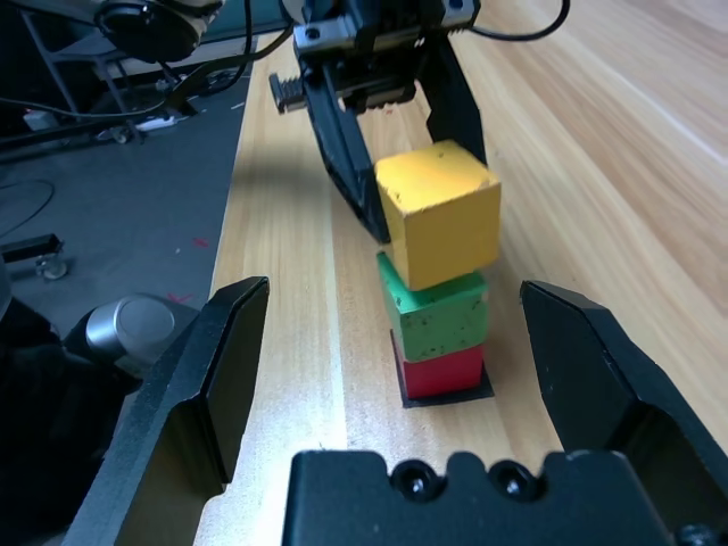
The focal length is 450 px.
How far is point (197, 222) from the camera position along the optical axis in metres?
1.70

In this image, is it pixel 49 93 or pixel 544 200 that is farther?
pixel 49 93

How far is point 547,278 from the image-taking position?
0.942ft

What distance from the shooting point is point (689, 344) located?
9.35 inches

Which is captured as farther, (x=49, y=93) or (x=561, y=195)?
(x=49, y=93)

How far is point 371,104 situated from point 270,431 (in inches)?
7.20

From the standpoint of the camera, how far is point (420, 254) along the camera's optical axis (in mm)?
179

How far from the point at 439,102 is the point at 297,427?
18.3 centimetres

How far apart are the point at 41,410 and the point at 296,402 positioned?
0.760 feet

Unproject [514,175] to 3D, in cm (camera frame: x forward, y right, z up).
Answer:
(36.9, 13.0, 8.1)

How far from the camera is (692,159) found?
1.124 feet

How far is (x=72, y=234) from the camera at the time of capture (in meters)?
1.78

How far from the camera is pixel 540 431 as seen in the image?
8.69 inches

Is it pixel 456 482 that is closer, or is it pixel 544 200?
pixel 456 482

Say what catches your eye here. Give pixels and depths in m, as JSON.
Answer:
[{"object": "red block", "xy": [443, 369], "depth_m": 0.227}, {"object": "green block", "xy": [432, 315], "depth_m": 0.195}]

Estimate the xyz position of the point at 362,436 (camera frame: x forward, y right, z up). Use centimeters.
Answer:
(23.5, 0.3, -8.5)

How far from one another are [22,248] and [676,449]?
196.3cm

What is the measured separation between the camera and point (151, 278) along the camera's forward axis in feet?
4.93
